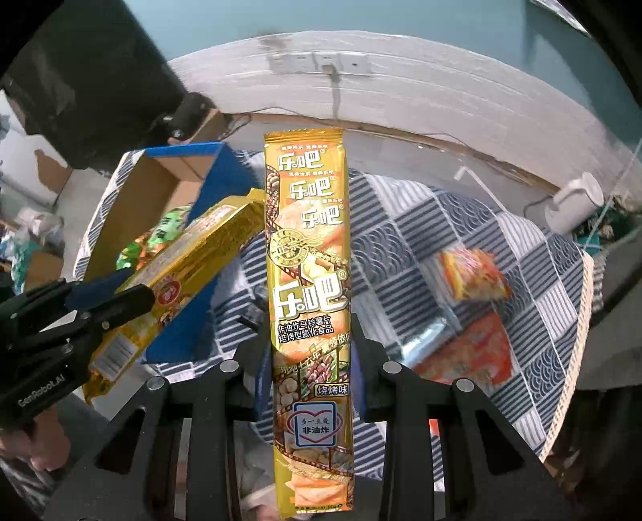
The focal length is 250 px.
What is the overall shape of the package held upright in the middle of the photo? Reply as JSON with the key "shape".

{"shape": "long rectangle"}

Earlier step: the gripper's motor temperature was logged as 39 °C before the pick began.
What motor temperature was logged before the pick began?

The logged motor temperature was 39 °C.

depth of the red packet at pixel (470,353)
Use inches.

9.6

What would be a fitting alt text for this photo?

A black gripper holds a long yellow snack package upright above a table with a blue and white patterned cloth.

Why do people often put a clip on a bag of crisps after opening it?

A clip keeps air and moisture out so the crisps stay crunchy for longer.

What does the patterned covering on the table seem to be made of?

It seems to be made of woven fabric.

From this vantage point, how far off is the orange packet at pixel (474,277) in inches?

9.8

